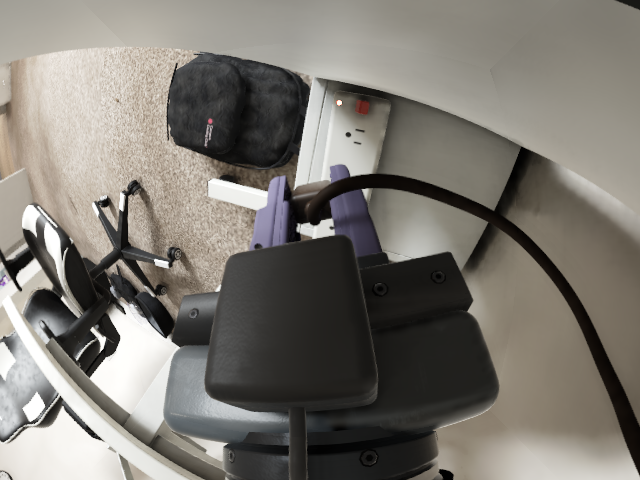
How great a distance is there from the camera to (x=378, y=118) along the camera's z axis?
0.200 meters

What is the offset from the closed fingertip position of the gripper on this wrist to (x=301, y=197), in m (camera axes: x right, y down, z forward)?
(-0.006, 0.008, -0.015)

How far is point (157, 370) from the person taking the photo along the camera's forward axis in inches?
53.12

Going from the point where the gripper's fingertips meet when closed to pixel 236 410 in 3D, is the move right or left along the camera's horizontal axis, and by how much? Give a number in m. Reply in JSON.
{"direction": "left", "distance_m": 0.016}

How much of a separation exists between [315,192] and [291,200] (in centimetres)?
1.4

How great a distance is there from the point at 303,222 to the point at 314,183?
31 millimetres

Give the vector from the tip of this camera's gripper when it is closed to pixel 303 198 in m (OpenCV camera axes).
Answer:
(-0.004, 0.009, -0.015)

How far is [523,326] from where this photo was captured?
0.525 feet

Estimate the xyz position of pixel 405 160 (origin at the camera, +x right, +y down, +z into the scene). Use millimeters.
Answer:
(88, -81, 239)

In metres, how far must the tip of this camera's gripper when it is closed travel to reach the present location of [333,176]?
0.024

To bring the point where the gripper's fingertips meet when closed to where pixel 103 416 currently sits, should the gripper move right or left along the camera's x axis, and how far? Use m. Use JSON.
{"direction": "left", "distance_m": 0.214}

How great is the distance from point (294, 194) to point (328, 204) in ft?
0.067

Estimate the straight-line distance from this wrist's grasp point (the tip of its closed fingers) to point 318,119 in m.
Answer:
0.125

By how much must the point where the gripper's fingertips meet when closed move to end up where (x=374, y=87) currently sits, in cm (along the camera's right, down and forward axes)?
(5.1, -9.8, 2.9)

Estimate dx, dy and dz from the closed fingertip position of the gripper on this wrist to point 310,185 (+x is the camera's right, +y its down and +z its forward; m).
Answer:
(-0.001, -0.003, 0.002)

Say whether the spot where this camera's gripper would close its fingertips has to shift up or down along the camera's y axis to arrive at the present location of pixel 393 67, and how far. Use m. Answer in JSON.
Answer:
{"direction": "up", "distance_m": 0.020}

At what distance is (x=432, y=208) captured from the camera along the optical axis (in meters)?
0.257

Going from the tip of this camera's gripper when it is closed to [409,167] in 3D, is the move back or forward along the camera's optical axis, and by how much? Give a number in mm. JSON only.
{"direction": "forward", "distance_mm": 87}

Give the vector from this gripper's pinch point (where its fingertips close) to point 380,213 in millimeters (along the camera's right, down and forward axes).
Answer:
(73, 2, 121)

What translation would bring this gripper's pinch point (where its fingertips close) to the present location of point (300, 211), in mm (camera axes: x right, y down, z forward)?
(-6, 16, -12)
